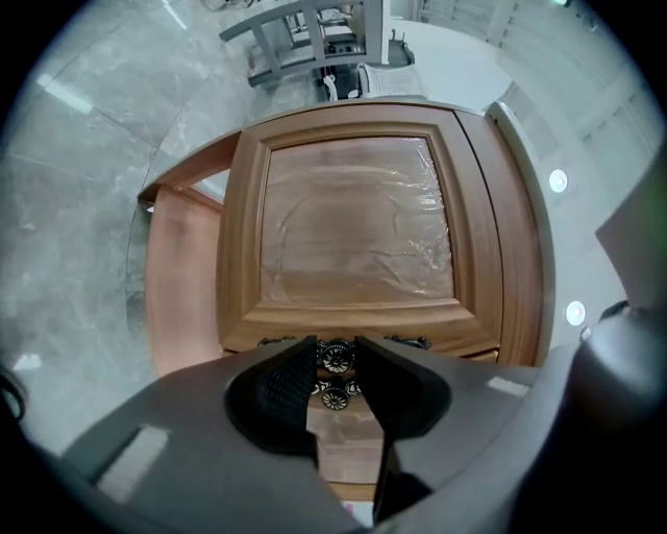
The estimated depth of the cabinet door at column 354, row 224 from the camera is 13 centimetres.
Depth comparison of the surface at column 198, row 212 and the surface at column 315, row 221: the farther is the surface at column 198, row 212.
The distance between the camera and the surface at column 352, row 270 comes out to 13 centimetres.
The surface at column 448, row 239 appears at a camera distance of 12 centimetres.
